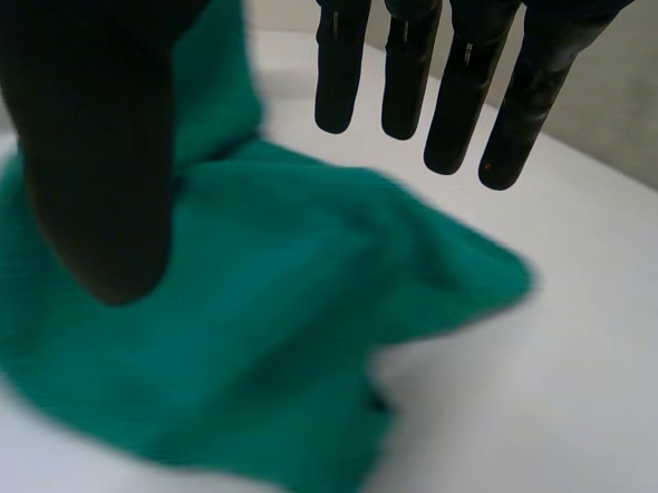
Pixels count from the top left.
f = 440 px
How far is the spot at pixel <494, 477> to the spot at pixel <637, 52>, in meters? 0.626 m.
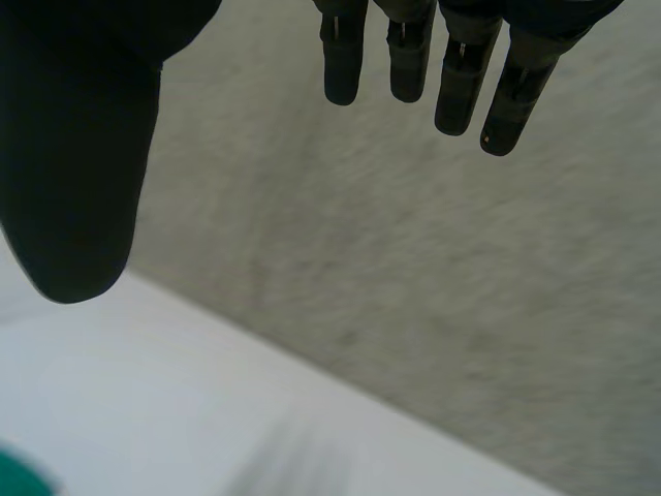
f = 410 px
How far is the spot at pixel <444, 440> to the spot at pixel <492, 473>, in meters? 0.077 m.
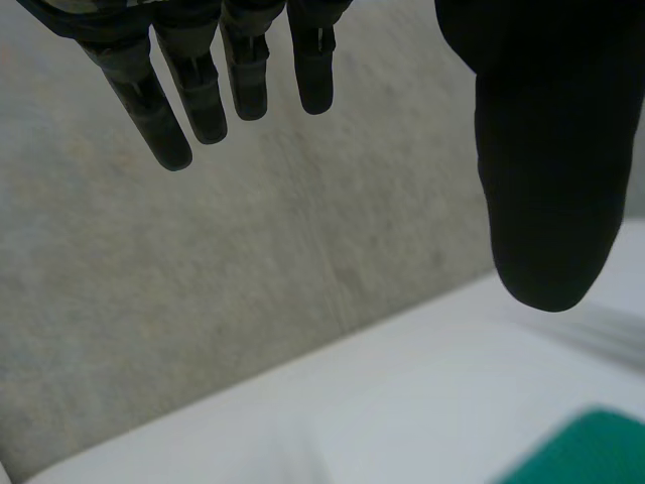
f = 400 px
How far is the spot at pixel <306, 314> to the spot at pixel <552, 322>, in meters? 0.385 m.
